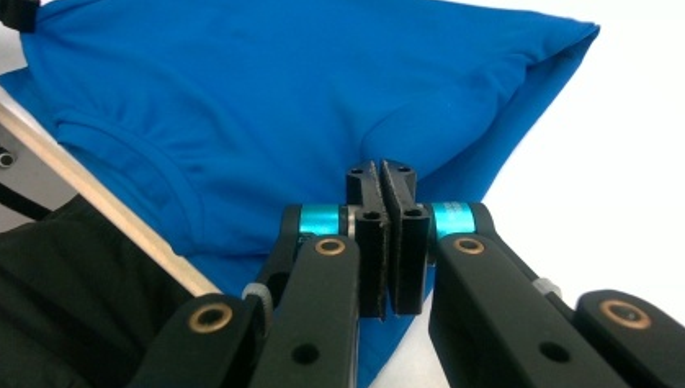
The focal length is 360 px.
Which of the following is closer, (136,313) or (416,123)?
(416,123)

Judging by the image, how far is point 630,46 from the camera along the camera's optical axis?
22.2 centimetres

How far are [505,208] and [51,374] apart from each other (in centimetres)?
34.2

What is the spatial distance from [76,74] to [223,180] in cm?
13.6

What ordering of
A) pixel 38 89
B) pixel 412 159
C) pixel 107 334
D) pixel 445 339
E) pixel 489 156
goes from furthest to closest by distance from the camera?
pixel 107 334, pixel 38 89, pixel 489 156, pixel 412 159, pixel 445 339

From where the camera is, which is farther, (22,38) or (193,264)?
(22,38)

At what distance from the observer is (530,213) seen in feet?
0.68

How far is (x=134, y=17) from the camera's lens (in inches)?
9.94

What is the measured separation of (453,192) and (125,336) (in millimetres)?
312

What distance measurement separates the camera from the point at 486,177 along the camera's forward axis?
196mm

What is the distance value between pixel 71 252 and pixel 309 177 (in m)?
0.28

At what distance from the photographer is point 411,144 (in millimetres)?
185

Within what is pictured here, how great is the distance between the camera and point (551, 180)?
0.21 m

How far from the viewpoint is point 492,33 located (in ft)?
0.72

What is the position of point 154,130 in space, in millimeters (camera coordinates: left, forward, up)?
(112, 211, 38)

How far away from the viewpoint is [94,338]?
11.87 inches

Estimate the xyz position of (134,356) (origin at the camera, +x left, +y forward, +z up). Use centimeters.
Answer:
(18.5, 31.4, -14.4)

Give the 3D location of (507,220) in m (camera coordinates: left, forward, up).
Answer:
(-0.096, 0.207, -0.015)

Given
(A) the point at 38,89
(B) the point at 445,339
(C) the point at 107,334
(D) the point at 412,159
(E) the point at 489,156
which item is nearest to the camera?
(B) the point at 445,339

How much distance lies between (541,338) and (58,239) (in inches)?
16.45

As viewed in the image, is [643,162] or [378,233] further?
[643,162]

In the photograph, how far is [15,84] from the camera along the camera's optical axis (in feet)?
0.74

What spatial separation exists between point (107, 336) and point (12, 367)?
0.203ft
